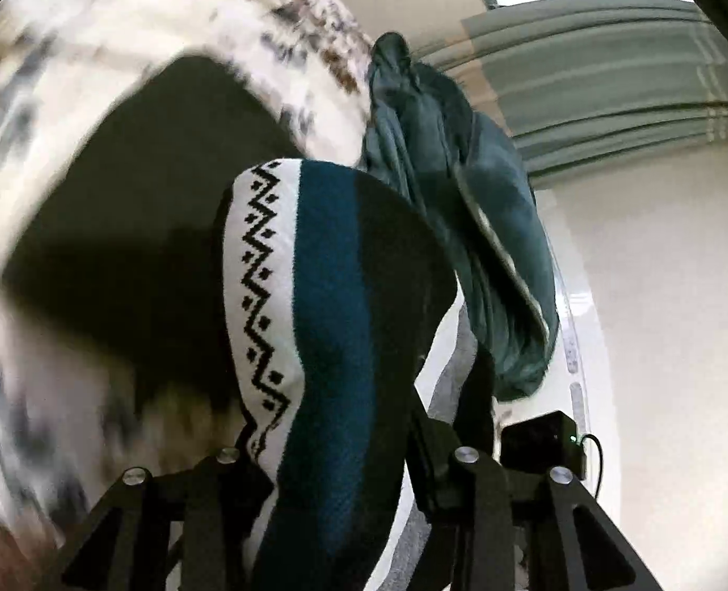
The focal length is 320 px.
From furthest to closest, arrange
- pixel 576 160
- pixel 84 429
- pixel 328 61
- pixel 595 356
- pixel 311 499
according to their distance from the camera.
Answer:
pixel 576 160 > pixel 595 356 > pixel 328 61 > pixel 84 429 > pixel 311 499

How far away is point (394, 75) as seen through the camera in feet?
2.048

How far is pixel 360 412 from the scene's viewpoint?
0.072 meters

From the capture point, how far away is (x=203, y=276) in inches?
7.12

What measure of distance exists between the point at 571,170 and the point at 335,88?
57.60 inches

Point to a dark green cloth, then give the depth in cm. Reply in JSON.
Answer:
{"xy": [455, 204], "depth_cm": 48.7}

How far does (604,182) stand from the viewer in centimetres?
119.5

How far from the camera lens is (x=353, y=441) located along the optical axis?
2.71 inches

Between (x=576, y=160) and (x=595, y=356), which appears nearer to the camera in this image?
(x=595, y=356)

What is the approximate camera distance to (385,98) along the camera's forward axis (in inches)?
22.71

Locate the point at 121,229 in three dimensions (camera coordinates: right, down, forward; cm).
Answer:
(-12.9, -3.7, 13.5)

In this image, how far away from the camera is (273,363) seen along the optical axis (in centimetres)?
7.6

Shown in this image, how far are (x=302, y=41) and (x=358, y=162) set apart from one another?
0.239m

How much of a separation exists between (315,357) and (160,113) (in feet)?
0.647

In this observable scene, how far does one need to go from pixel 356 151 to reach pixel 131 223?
38.7 cm

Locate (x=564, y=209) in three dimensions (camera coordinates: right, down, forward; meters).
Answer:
(0.946, -0.410, 1.277)

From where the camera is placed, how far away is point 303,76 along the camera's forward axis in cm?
38.2

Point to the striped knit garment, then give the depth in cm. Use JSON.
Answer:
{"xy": [328, 320], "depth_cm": 7.7}

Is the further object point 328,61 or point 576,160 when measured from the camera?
point 576,160
